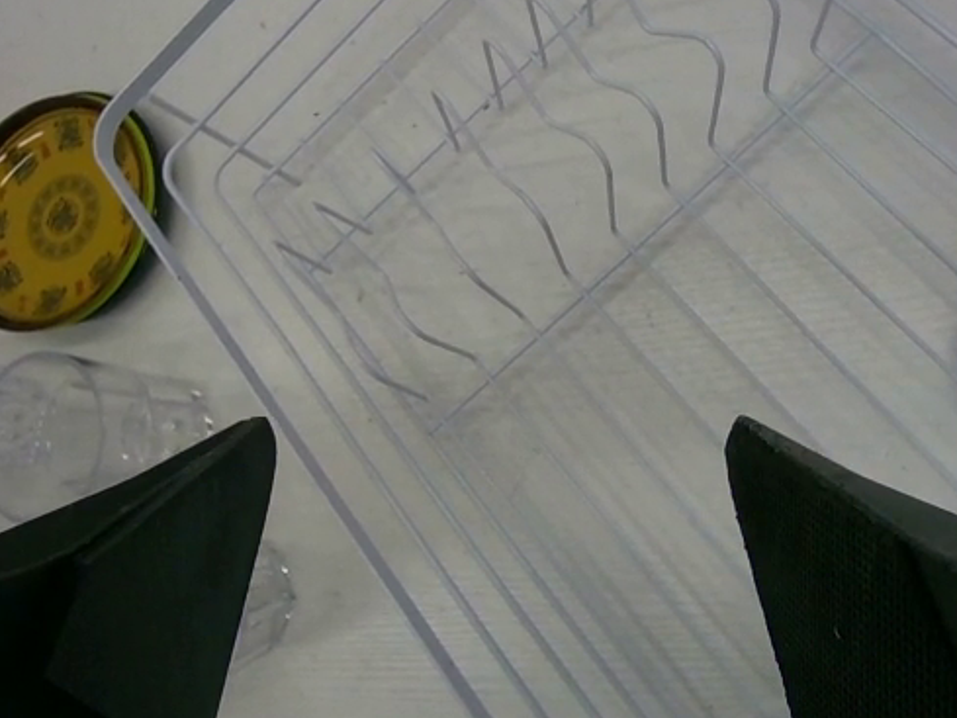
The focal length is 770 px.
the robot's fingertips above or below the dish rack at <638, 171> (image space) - below
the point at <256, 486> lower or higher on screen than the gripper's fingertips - lower
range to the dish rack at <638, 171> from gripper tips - 25.7 cm
